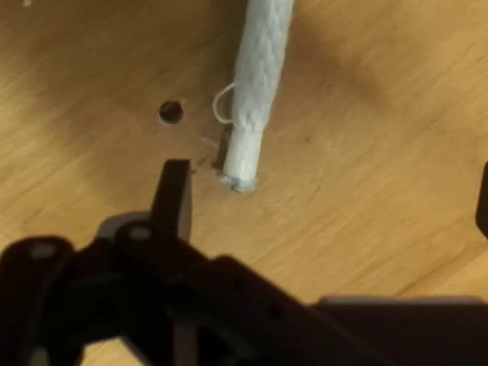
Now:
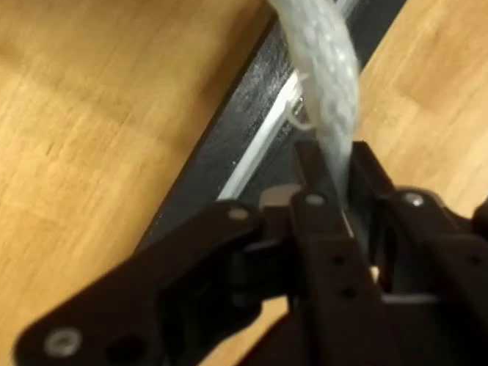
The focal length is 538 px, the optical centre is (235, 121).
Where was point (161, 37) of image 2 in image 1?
out of view
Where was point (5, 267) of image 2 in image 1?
out of view
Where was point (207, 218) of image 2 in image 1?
on the gripper
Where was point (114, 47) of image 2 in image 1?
out of view
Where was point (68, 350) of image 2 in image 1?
on the gripper
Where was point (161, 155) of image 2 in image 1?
out of view
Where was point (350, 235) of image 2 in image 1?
on the gripper
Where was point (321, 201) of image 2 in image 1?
on the gripper
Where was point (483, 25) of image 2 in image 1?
out of view
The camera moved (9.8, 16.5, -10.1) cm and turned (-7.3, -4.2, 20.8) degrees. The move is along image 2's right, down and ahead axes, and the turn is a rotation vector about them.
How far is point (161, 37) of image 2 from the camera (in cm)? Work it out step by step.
In image 1: out of view, so can't triangulate
Depth by eye: about 36.6 cm
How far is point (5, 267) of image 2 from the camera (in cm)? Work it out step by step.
In image 1: out of view, so can't triangulate
Depth by eye: about 39.2 cm
